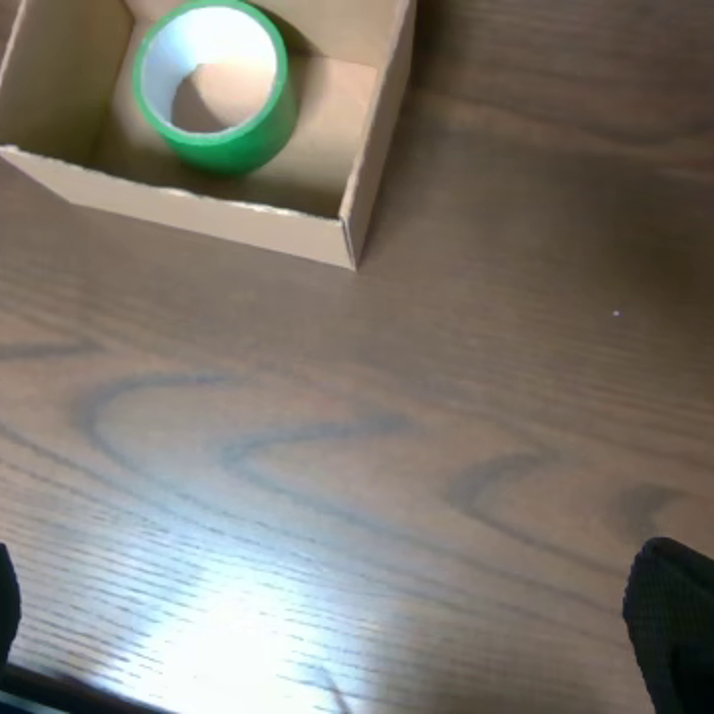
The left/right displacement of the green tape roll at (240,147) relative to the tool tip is 4.7 centimeters to the left.
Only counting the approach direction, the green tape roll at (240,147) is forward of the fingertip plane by 31.6 centimeters.
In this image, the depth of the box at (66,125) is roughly 38.0 centimeters.
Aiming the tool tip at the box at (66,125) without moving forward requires 15.1 centimeters to the left and 3.7 centimeters up.
